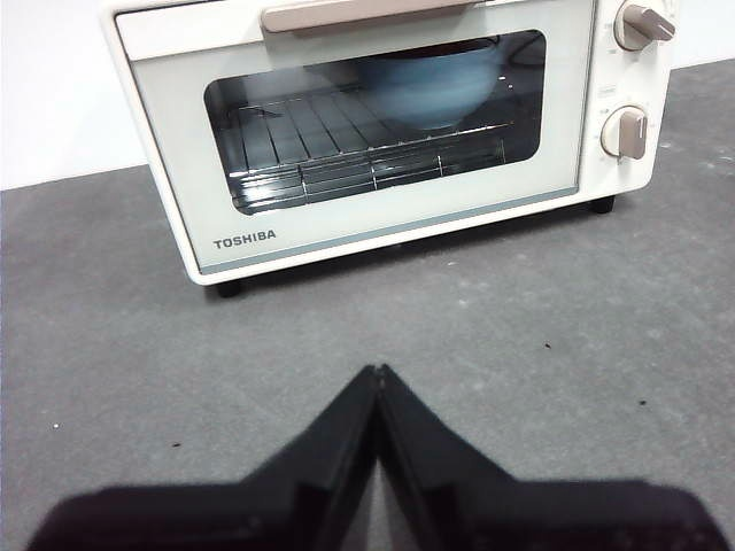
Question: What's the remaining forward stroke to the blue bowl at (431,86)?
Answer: About 26.1 centimetres.

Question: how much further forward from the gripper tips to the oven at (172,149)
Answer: 22.6 centimetres along the approach axis.

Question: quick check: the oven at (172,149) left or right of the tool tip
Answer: Left.

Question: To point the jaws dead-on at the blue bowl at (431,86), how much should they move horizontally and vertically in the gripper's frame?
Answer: Move 3.5 centimetres right and 6.8 centimetres up.

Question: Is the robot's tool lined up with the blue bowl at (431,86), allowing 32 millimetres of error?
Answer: no

